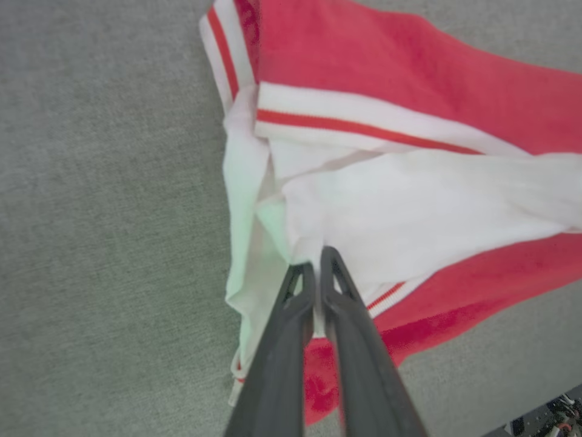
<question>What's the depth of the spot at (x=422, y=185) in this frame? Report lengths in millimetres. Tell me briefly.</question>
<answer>The depth is 133 mm.</answer>
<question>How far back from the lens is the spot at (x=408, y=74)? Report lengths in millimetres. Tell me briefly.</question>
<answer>It's about 128 mm away.</answer>
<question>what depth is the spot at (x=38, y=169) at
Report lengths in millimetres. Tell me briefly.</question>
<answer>I'd say 123 mm.</answer>
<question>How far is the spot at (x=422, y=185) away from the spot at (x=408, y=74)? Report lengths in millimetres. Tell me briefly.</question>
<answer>Roughly 51 mm.</answer>
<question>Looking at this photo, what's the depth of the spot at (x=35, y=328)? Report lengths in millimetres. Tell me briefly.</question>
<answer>Looks like 126 mm.</answer>
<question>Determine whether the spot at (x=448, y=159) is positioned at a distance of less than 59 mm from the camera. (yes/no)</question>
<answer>No.</answer>
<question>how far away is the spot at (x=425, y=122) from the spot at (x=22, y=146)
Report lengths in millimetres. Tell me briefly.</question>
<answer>170 mm or so.</answer>
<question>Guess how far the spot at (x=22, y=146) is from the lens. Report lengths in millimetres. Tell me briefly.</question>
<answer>Estimated at 122 mm.</answer>
